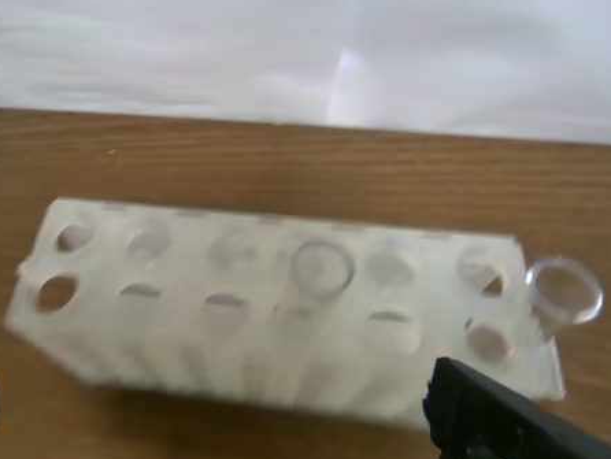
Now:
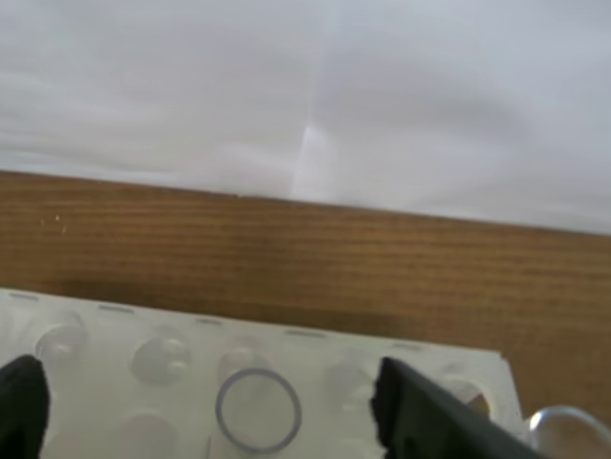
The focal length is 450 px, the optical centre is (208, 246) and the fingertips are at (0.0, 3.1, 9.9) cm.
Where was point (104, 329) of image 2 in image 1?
[182, 230]
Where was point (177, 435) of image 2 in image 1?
[250, 306]
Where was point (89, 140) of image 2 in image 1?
[136, 77]
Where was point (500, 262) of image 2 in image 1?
[526, 175]
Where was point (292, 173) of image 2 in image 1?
[327, 99]
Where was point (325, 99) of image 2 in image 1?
[360, 26]
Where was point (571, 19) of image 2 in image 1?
out of view
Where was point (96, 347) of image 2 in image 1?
[178, 244]
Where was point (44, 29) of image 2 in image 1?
out of view
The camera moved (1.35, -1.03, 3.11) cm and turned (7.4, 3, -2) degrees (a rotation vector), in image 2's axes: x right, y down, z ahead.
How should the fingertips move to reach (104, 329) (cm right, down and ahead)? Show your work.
In image 1: (182, 230)
Lens distortion: small
Without the rotation = (182, 230) rotated by (-7.4, -3, 2) degrees = (158, 287)
Parallax in x = 158 - 104 = 54 px
Pixels from centre = 158 - 208 = -50 px
Depth = (focal length * move right - pixels from centre * move ahead) / parallax = (450 * 1.35 - (-50) * 3.11) / 54 = (607.5 - (-155.5)) / 54 = 763 / 54 = 14.1 cm
Right of the camera = (x - centre x) * depth / focal length = (104 - 208) * 14.1 / 450 = -3.3 cm
Down from the camera = (y - centre y) * depth / focal length = (329 - 246) * 14.1 / 450 = 2.6 cm
Offset = (right, down, depth) - fingertips = (-3.3, 2.6, 14.1) - (0.0, 3.1, 9.9) = (-3.3, -0.5, 4.2) cm
Between the fingers? no
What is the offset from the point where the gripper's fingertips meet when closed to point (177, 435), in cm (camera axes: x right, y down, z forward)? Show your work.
In image 1: (250, 306)
Lens distortion: small
Without the rotation = (250, 306) rotated by (-7.4, -3, 2) degrees = (224, 367)
Parallax in y = 367 - 435 = -68 px
Pixels from centre = 367 - 246 = 121 px
Depth = (focal length * move down - pixels from centre * move ahead) / parallax = (450 * (-1.03) - 121 * 3.11) / (-68) = (-463.5 - 376.31) / (-68) = -839.81 / (-68) = 12.4 cm
Right of the camera = (x - centre x) * depth / focal length = (177 - 208) * 12.4 / 450 = -0.9 cm
Down from the camera = (y - centre y) * depth / focal length = (435 - 246) * 12.4 / 450 = 5.2 cm
Offset = (right, down, depth) - fingertips = (-0.9, 5.2, 12.4) - (0.0, 3.1, 9.9) = (-0.9, 2.1, 2.5) cm
Between the fingers? no
